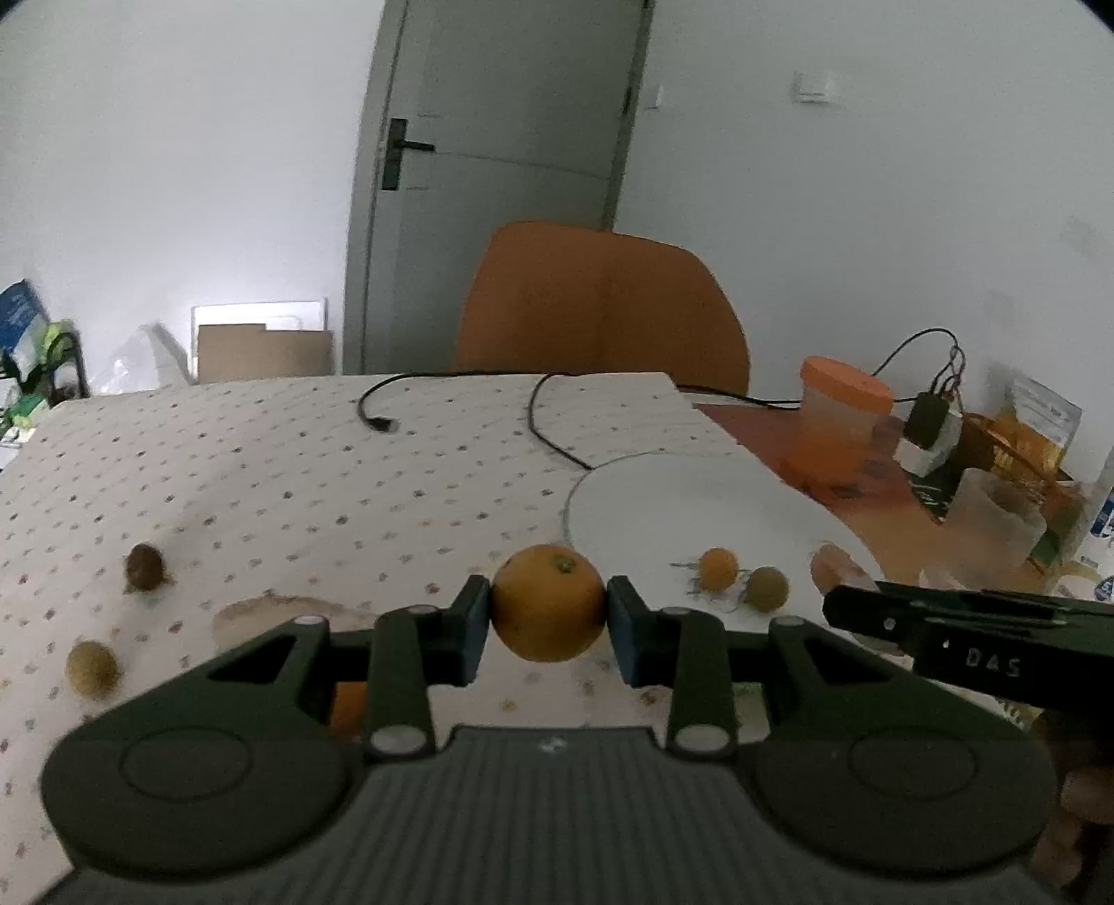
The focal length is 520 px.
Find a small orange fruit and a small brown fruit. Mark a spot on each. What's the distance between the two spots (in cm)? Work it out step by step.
Small orange fruit: at (547, 592), depth ≈ 13.5 cm
Small brown fruit: at (145, 570), depth ≈ 20.3 cm
Difference across the image ≈ 21.1 cm
Depth difference = 20.3 − 13.5 = 6.8 cm
Total distance = √(difference across the image² + depth difference²) = √(21.1² + 6.8²) = 22.2 cm
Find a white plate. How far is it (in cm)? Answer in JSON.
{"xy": [640, 514], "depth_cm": 32.5}
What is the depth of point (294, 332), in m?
1.397
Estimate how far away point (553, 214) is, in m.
1.560
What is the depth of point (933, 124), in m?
0.574
